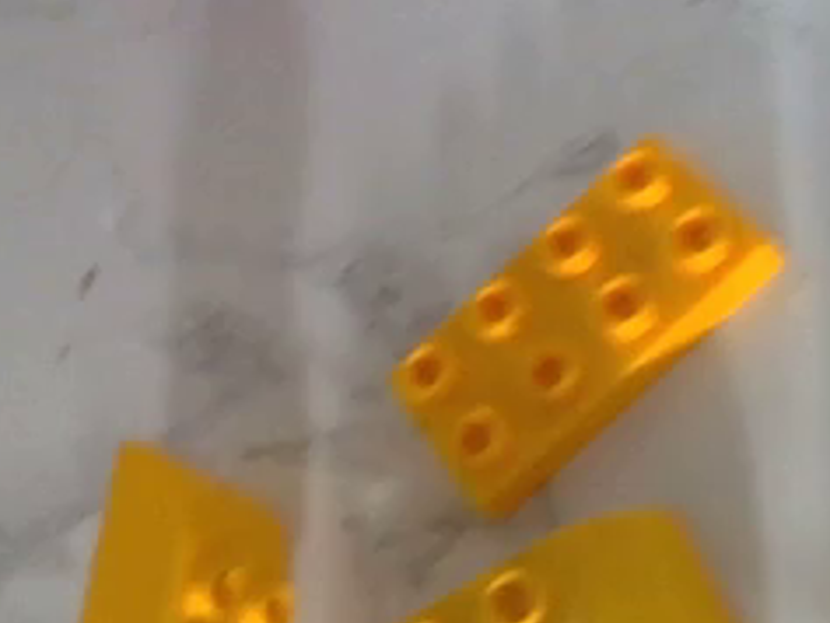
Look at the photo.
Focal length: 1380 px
Let me know the depth of the loose yellow legos. Give it in inches. A rough figure will do. Digits only.
9

Is one of the loose yellow legos's width bigger than 2 inches? Write 1 for yes and 0 for no.
0

